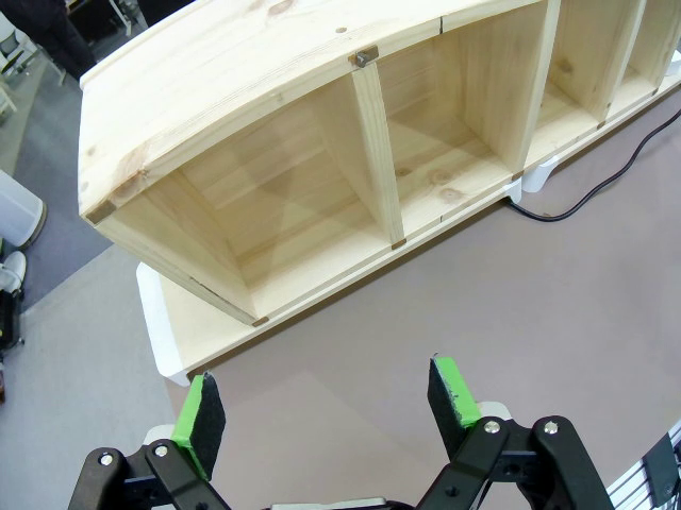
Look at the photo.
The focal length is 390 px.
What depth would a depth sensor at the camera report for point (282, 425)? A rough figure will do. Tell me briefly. Its depth is about 0.46 m.
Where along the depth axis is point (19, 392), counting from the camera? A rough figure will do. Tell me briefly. 1.30 m from the camera.
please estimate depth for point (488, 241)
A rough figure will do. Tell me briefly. 0.50 m from the camera.
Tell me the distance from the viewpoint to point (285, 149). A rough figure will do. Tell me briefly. The depth is 0.50 m.
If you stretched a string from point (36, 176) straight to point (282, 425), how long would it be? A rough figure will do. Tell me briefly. Roughly 2.48 m.
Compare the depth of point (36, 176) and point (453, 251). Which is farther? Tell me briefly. It's point (36, 176).
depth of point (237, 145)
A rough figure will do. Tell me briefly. The depth is 0.46 m.
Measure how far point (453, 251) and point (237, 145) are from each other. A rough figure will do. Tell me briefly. I'd say 0.32 m.
